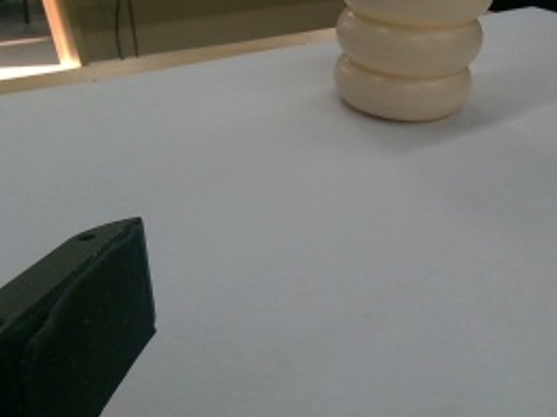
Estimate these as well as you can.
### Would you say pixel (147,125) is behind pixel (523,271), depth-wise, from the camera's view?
yes

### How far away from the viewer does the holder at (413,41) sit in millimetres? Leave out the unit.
294

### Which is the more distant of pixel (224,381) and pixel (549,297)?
pixel (549,297)

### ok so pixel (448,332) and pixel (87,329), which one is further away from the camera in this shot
pixel (448,332)

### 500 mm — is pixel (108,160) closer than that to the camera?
yes

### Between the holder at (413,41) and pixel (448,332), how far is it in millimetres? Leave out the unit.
196

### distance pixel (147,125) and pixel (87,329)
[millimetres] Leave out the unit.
269

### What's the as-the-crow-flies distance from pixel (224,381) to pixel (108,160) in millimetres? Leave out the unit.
173

